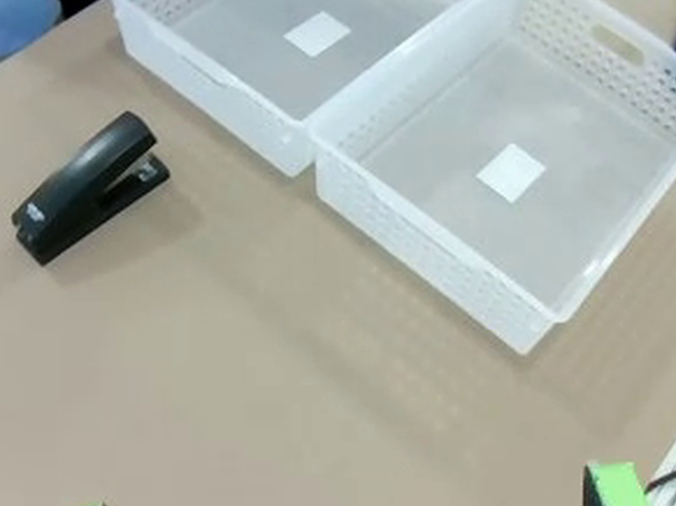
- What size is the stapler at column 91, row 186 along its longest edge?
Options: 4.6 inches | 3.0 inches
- 4.6 inches
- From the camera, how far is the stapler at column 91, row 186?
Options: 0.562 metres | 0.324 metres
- 0.562 metres
